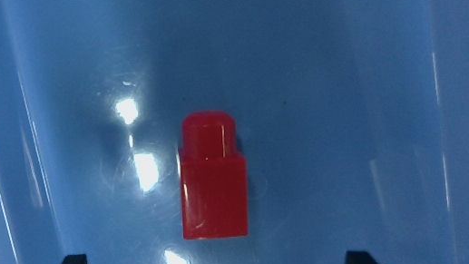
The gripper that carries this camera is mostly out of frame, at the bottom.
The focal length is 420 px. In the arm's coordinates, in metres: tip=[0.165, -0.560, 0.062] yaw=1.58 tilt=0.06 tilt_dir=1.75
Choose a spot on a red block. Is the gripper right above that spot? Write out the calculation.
Red block: pixel (214, 186)
Going straight down, the gripper lands at: (203, 226)
Gap right in the picture ≈ 0.005 m
Gap up in the picture ≈ 0.019 m
Picture right, in the arm's axes = (cos(yaw), sin(yaw)) = (cos(1.58), sin(1.58)) = (-0.009, 1.000)
Picture up, in the arm's axes = (-sin(yaw), cos(yaw)) = (-1.000, -0.009)
Move = gap right × picture right + gap up × picture up = 0.005 × (-0.009, 1.000) + 0.019 × (-1.000, -0.009) = (-0.019, 0.005) m
Target = tip + move = (0.165, -0.560) + (-0.019, 0.005) = (0.146, -0.555) m
Length of the move = √((-0.019)² + 0.005²) = 0.01965 m
Lined up (within 0.02 m)? 0.01965 < 0.02, so yes
